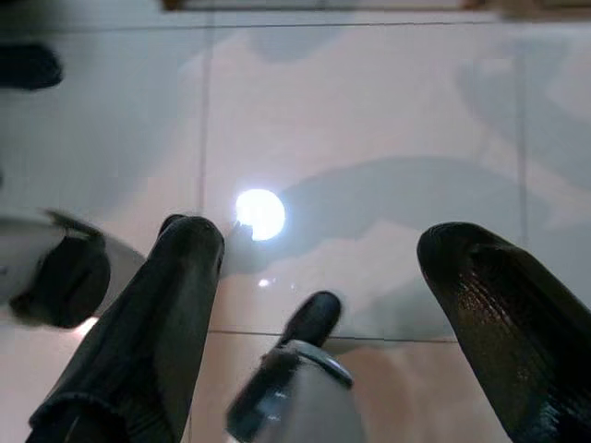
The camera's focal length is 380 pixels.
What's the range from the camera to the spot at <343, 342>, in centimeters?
63.4 centimeters.
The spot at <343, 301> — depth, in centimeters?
63.9 centimeters.
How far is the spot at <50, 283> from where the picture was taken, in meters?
0.314 meters.
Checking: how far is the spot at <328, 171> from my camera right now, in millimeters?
652 millimeters.
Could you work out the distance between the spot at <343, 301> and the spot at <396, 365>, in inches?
5.3 inches.
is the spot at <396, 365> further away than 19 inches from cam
Yes.
